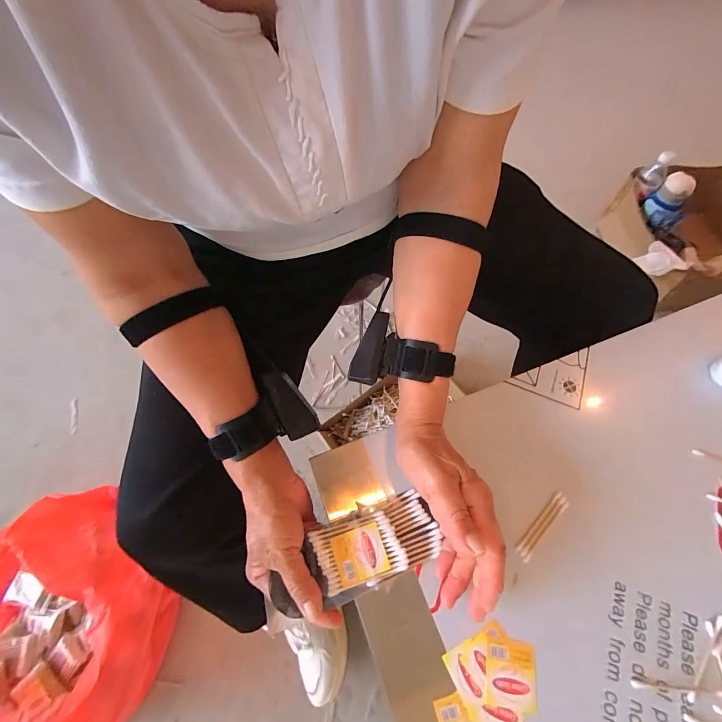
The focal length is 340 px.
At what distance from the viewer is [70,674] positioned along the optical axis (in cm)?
55.7

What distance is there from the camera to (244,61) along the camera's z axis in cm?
17.6

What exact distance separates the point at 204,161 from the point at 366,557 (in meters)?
0.32

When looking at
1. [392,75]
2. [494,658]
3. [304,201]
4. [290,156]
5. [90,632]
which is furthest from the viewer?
[90,632]

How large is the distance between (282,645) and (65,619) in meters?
0.38

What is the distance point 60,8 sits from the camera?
0.440ft

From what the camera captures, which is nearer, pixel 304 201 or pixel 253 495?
pixel 304 201

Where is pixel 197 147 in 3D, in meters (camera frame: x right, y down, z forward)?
(-0.091, -0.119, 0.189)

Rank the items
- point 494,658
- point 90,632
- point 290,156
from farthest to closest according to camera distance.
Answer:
point 90,632
point 494,658
point 290,156

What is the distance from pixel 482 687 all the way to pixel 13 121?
0.46m

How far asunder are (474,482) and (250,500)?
0.19m

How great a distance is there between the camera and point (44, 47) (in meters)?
0.14

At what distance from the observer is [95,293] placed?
258mm

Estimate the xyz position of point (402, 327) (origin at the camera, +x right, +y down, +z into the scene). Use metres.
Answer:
(0.039, -0.031, 0.315)

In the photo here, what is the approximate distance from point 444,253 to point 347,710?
0.79 m

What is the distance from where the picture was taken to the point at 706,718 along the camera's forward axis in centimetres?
25.9

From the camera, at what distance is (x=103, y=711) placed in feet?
1.64

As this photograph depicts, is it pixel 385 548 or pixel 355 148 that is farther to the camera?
pixel 385 548

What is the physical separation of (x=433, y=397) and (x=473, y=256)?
12.8 centimetres

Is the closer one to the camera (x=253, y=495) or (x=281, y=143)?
(x=281, y=143)

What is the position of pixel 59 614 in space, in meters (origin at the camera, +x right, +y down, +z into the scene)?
(-0.523, 0.441, 0.589)

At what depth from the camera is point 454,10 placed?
0.546 ft

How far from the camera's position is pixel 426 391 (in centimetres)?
29.7
